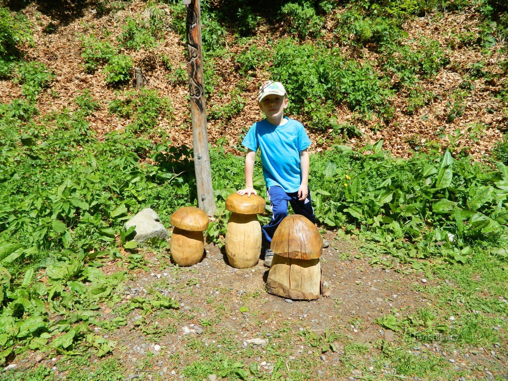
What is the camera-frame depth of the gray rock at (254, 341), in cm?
286.7
